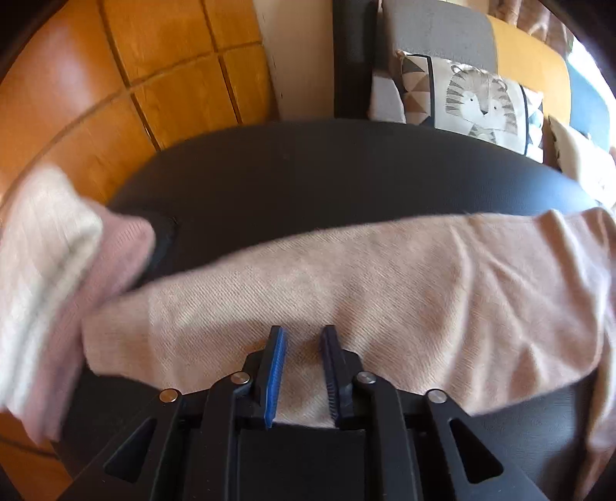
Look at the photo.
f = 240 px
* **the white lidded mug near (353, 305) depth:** White lidded mug not visible
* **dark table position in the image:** (308, 174)
